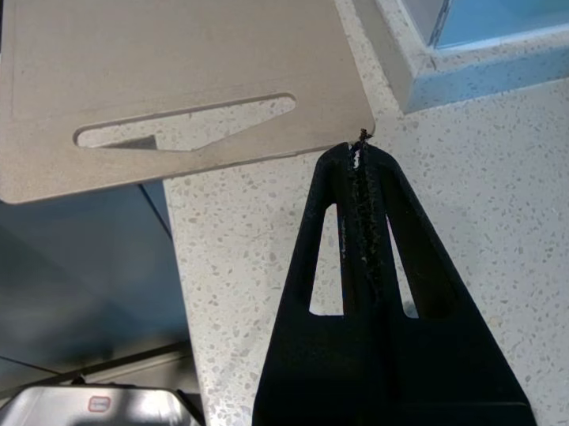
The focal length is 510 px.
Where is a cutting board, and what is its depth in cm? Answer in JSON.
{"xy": [173, 20], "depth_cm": 39.0}
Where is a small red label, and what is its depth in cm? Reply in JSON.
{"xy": [99, 403], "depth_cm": 84.3}
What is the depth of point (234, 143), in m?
0.34
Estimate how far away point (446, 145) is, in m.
0.35
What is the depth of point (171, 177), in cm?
33.6
